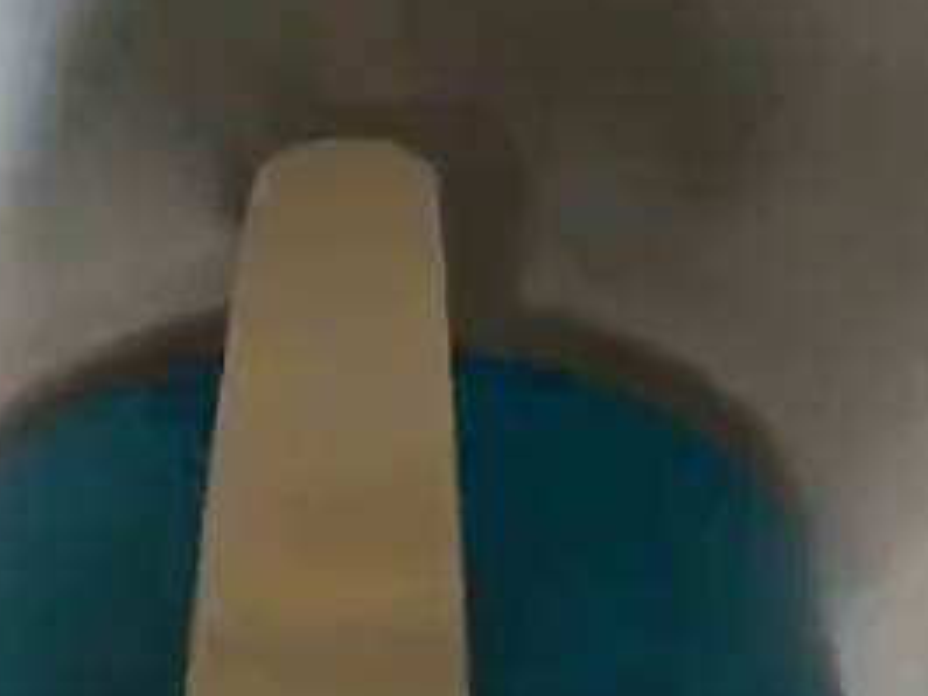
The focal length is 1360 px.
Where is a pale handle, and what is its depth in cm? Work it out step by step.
Position in the image: (323, 508)
Opposite edges: (204, 501), (460, 501)
Span in pixels = 460 - 204 = 256 px
Actual span ≈ 3.4 cm
Depth = focal length * actual span / span in pixels = 1360 * 3.4 / 256 = 18.1 cm
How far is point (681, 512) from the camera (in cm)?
26.6
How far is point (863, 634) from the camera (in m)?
0.370
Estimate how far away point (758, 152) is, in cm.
25.6
